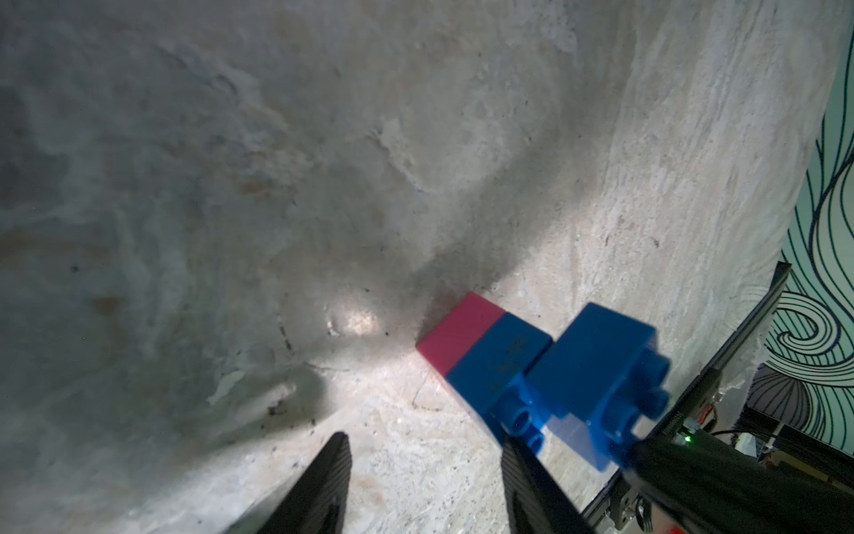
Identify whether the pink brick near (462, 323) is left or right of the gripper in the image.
right
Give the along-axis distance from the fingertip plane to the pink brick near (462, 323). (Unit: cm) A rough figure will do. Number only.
3
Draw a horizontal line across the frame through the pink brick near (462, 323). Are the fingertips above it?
no
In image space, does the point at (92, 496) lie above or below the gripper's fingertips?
below
